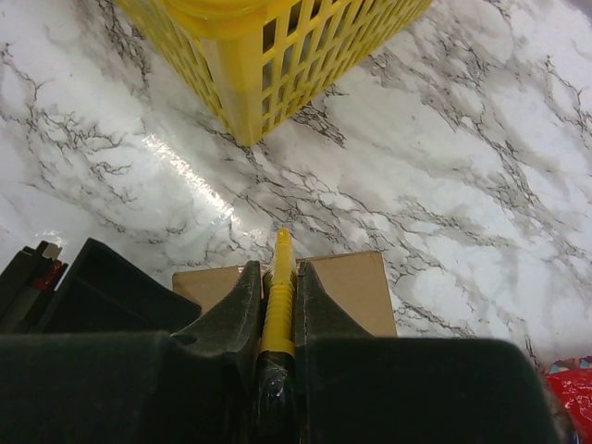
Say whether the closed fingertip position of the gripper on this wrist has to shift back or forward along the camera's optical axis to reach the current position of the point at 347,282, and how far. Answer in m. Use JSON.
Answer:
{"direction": "forward", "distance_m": 0.098}

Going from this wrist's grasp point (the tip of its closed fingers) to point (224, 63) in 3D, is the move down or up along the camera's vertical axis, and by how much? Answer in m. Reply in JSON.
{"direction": "up", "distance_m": 0.097}

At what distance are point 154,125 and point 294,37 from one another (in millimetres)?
207

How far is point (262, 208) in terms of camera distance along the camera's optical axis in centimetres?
34.6

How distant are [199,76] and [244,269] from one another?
182 mm

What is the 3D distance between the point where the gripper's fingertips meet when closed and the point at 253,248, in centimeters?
19.3

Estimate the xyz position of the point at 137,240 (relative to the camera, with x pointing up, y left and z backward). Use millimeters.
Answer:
(-15, 147, -330)

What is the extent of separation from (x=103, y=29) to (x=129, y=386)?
42.7cm

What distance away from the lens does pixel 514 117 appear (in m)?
0.389

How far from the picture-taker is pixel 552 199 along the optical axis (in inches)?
14.86

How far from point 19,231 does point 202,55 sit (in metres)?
0.250

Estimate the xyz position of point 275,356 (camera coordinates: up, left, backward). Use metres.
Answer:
(-0.031, 0.006, -0.085)

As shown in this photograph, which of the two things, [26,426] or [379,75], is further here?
[379,75]

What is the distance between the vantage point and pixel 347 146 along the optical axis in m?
0.364

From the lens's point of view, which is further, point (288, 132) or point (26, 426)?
point (288, 132)

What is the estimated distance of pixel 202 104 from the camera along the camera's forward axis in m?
0.357

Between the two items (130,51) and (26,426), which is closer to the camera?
(26,426)

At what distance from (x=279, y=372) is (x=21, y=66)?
0.415 m

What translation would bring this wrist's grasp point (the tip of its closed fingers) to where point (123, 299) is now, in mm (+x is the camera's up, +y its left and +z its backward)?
(-22, 90, -49)

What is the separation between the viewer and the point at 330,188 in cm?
35.5

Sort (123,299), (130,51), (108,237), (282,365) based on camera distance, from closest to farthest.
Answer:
(282,365) → (123,299) → (108,237) → (130,51)

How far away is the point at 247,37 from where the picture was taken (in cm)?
15.5

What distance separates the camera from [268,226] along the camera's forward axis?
0.343m

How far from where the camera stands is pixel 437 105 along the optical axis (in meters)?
0.381

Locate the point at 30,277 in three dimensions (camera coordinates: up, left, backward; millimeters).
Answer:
(-26, 133, -178)

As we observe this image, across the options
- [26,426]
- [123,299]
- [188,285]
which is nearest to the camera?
[26,426]

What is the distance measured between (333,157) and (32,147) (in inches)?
11.15
